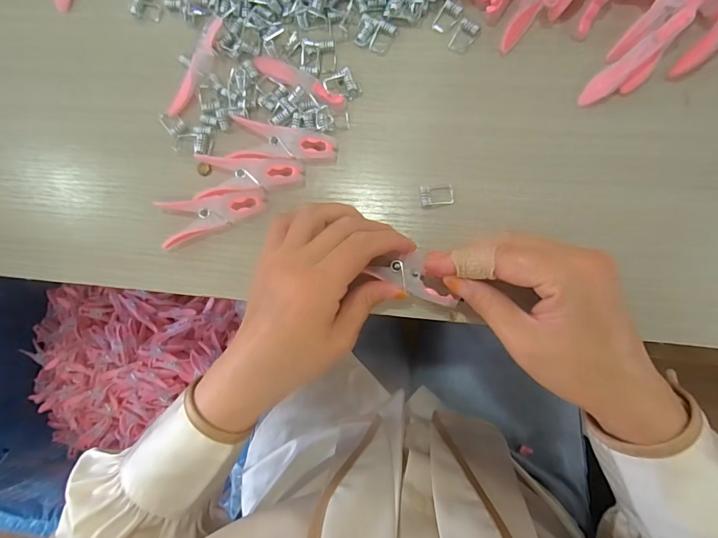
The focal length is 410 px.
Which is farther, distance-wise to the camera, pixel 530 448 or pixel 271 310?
pixel 530 448

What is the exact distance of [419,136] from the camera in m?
0.302

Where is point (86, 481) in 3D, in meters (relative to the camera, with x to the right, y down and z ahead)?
(-0.187, 0.146, 0.283)

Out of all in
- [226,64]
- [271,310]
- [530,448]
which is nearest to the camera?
[271,310]

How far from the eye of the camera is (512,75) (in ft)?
0.967

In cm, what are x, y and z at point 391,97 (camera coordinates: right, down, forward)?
(2.4, -12.7, 30.5)

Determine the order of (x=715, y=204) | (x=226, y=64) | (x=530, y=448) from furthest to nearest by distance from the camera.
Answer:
(x=530, y=448), (x=226, y=64), (x=715, y=204)

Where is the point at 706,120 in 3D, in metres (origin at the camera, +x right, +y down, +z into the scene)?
(0.235, -0.100, 0.278)

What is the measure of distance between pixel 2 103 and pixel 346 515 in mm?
441

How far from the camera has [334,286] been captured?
236mm

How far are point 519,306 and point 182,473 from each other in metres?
0.235

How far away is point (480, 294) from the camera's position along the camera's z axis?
234 millimetres

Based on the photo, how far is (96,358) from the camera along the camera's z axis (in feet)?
2.575

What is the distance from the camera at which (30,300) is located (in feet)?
2.971

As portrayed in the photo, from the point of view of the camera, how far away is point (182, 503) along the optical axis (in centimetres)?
27.3

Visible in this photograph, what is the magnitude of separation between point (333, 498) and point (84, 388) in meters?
0.765

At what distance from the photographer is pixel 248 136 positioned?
1.018ft

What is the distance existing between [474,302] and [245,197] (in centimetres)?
17.3

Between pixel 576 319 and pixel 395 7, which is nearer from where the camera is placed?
pixel 576 319

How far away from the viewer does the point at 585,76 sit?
28.6cm

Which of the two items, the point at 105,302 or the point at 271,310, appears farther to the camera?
the point at 105,302

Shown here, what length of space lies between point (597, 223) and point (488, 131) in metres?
0.097

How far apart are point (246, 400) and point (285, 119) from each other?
7.77 inches
